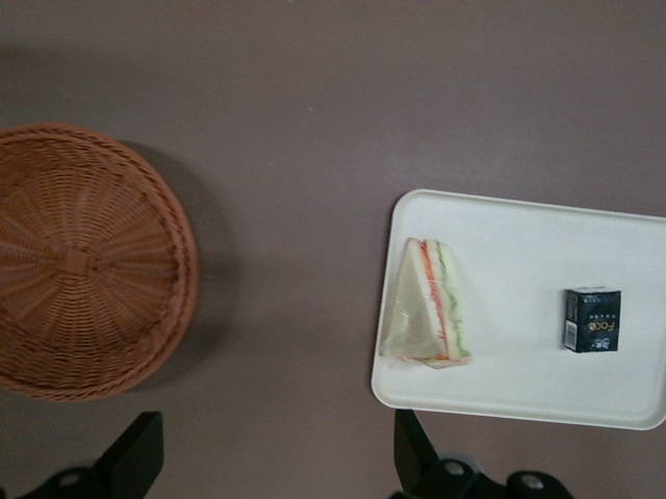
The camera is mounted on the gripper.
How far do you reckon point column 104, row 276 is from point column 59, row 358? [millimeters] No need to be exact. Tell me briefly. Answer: A string stretched from point column 104, row 276 to point column 59, row 358 would measure 111 millimetres.
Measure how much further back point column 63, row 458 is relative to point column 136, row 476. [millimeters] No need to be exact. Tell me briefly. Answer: The front-to-back separation from point column 136, row 476 back to point column 63, row 458 is 380 millimetres.
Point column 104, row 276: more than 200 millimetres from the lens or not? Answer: yep
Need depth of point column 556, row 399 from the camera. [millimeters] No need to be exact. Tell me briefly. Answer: From the viewpoint of this photo, point column 556, row 399 is 505 millimetres away.
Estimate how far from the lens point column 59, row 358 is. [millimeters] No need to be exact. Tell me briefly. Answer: In this image, the depth of point column 59, row 358 is roughly 465 millimetres.
